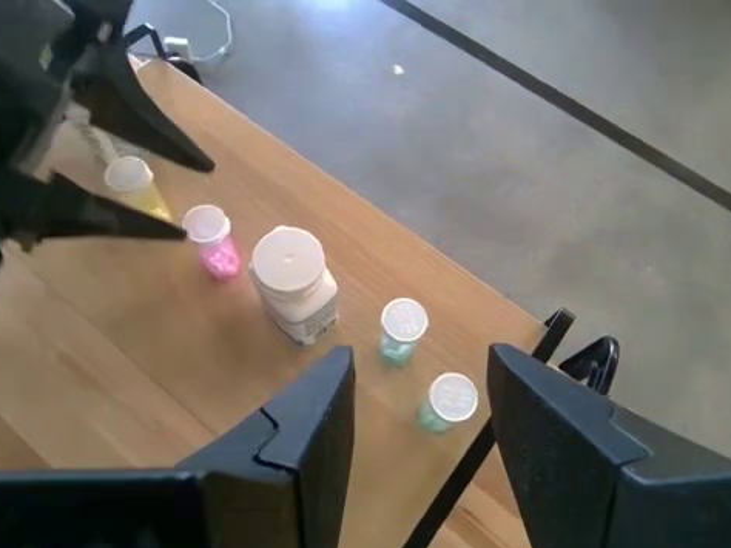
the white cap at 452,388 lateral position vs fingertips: Right by 28 millimeters
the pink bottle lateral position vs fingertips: Left by 118 millimeters
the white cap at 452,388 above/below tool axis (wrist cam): Down by 94 millimeters
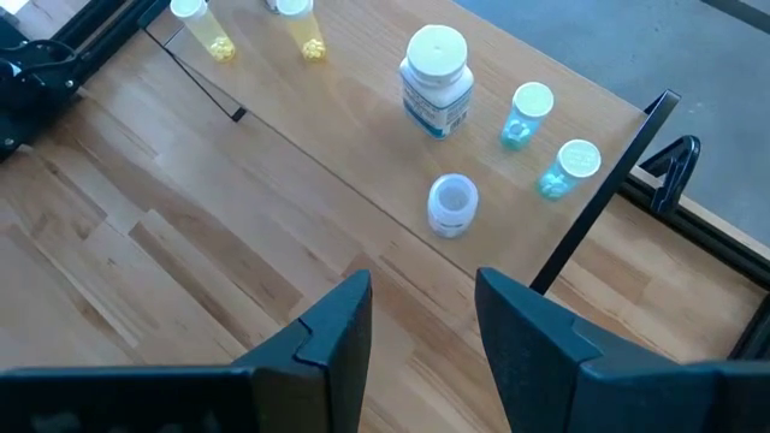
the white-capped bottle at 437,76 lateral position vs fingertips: Right by 18 millimeters
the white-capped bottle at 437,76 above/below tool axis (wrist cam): Up by 53 millimeters
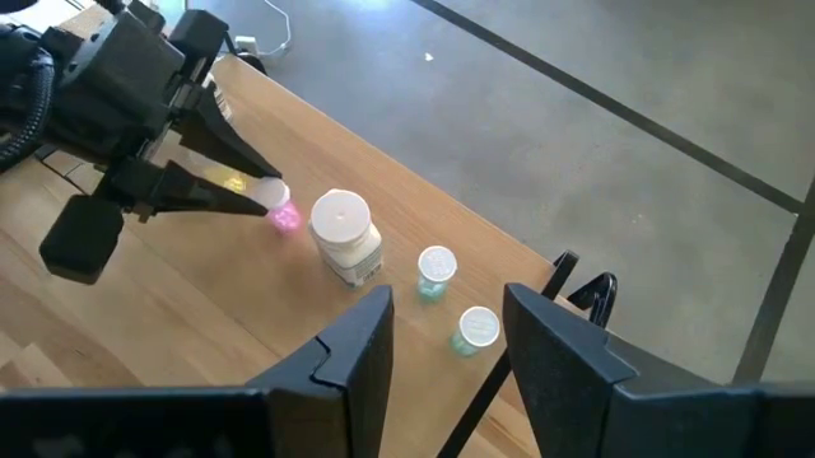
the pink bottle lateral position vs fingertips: Left by 117 millimeters
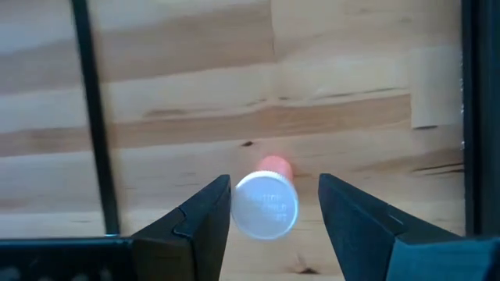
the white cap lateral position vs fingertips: Left by 7 millimeters
